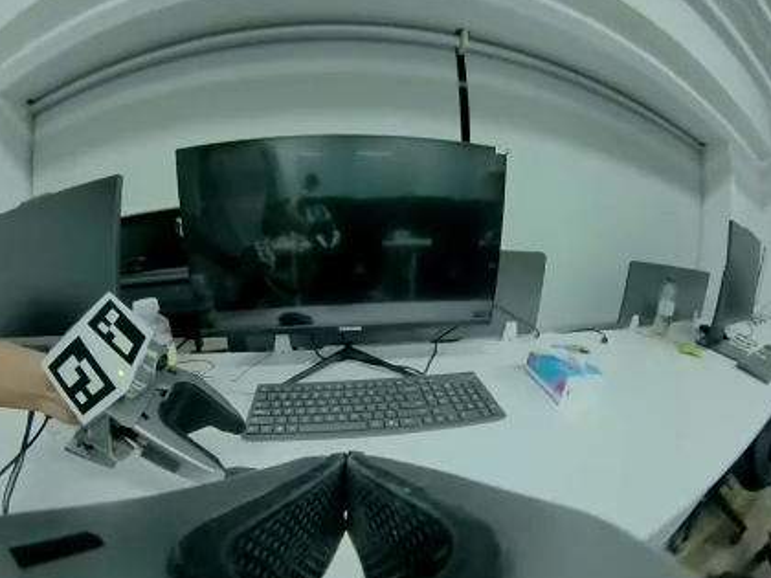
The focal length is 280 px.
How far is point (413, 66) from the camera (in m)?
0.734
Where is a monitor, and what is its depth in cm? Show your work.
Position in the image: (338, 237)
Edge pixels: (340, 137), (344, 329)
Apparent span = √((344 − 340)² + (329 − 137)²) = 192 px
Physical span ≈ 35.3 cm
Depth = focal length × physical span / apparent span = 280 × 35.3 / 192 = 51.5 cm
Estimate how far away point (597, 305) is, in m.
1.014
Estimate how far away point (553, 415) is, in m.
0.410
